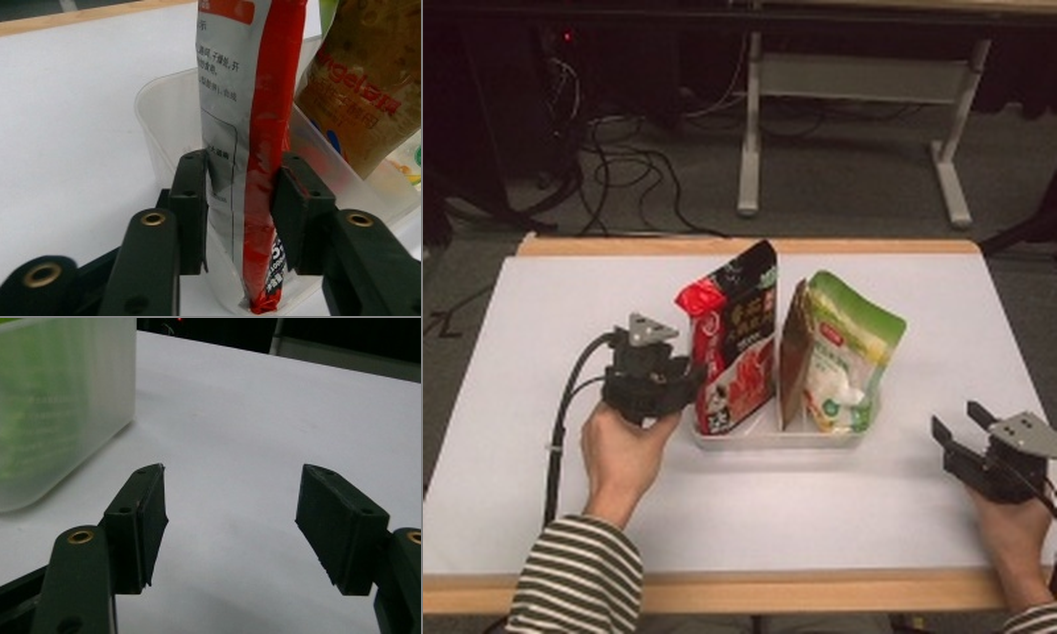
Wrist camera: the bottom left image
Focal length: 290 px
I'd like the distance from the camera to the tray at (53, 417). (in mm) 143
Where along the depth axis is the point at (220, 450), counting from the camera? (in mm) 213
Can you measure the point at (395, 600) to the point at (44, 496)? (in mm) 172
Depth of the point at (395, 600) from the viewer? (in mm) 66
What's the camera depth reading for the point at (120, 369)? (in mm) 184
how far the point at (274, 514) from the tray at (53, 417)
(in mm) 131
